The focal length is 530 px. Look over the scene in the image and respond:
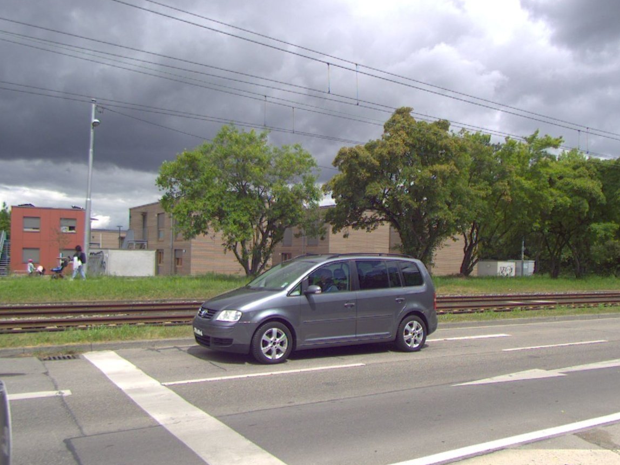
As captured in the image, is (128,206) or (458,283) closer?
(458,283)

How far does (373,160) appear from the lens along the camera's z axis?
2471cm

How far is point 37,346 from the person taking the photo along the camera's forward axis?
27.0 feet

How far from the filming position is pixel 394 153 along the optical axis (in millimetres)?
25026

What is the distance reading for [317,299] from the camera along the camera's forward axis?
8.23 m

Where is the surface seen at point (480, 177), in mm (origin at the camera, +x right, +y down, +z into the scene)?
(8296, -2558, 26396)

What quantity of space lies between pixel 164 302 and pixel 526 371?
12156 mm

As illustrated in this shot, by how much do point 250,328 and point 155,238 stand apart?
37.9m

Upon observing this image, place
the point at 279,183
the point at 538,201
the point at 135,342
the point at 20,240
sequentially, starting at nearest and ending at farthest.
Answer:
1. the point at 135,342
2. the point at 279,183
3. the point at 538,201
4. the point at 20,240

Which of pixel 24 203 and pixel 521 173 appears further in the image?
pixel 24 203

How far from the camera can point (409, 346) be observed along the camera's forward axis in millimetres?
9120

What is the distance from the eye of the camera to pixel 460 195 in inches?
1046

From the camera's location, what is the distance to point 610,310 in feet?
52.4

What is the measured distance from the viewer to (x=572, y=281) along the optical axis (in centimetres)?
3025

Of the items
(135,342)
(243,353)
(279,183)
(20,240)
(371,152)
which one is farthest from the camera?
(20,240)

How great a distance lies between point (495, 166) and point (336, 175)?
9.21 m

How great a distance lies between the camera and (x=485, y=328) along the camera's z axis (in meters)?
11.6

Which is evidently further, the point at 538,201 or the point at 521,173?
the point at 538,201

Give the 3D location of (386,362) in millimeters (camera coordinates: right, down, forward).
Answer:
(1112, 1822, 7730)

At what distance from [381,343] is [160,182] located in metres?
16.5

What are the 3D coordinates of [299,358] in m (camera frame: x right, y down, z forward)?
(-0.17, 1.87, 8.16)

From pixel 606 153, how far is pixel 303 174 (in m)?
21.7

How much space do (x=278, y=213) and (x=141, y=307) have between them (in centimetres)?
1067
